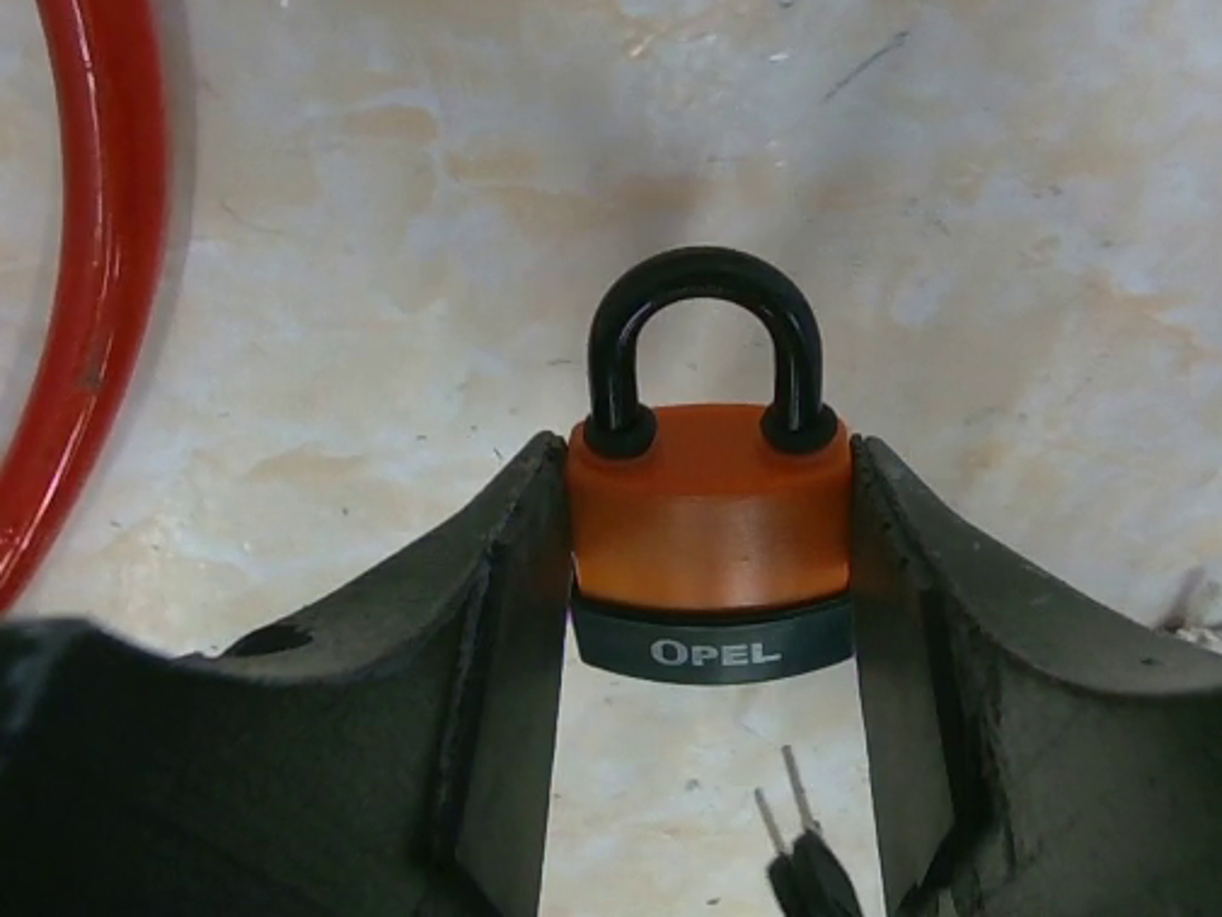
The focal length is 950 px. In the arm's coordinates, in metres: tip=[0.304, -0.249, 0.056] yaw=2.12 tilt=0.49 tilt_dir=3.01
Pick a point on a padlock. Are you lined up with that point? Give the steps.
Padlock: pixel (710, 509)
Going straight down, the gripper lands at: (715, 461)
Error right in the picture ≈ -0.007 m
Error up in the picture ≈ 0.007 m, after correcting for the viewing angle (in raw pixels, the point is below the landing spot)
Picture right, in the arm's axes = (cos(yaw), sin(yaw)) = (cos(2.12), sin(2.12)) = (-0.522, 0.853)
Picture up, in the arm's axes = (-sin(yaw), cos(yaw)) = (-0.853, -0.522)
Move = error right × picture right + error up × picture up = -0.007 × (-0.522, 0.853) + 0.007 × (-0.853, -0.522) = (-0.002, -0.010) m
New position = tip + move = (0.304, -0.249) + (-0.002, -0.010) = (0.302, -0.259) m
Distance to move = √((-0.002)² + (-0.010)²) = 0.010 m
Lined up (within 0.02 m)? 0.010 < 0.02, so yes
